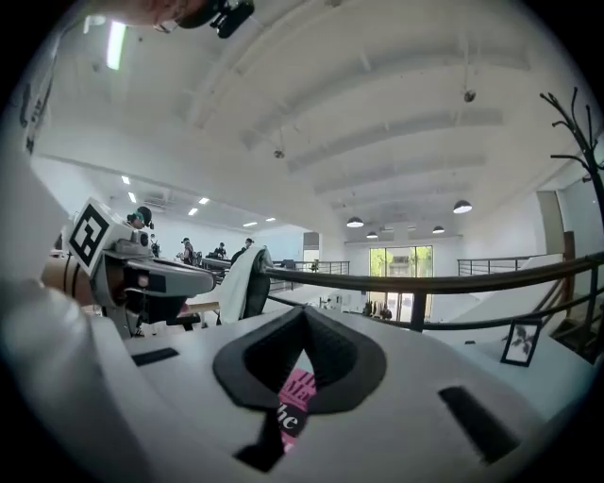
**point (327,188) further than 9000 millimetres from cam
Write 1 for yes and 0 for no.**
0

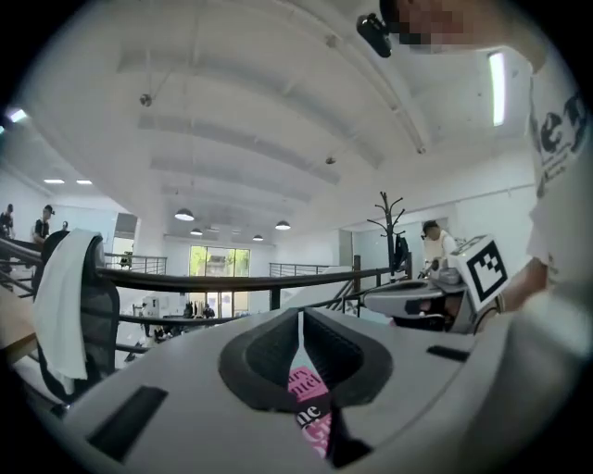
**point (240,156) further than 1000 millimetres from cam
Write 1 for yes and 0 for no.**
1

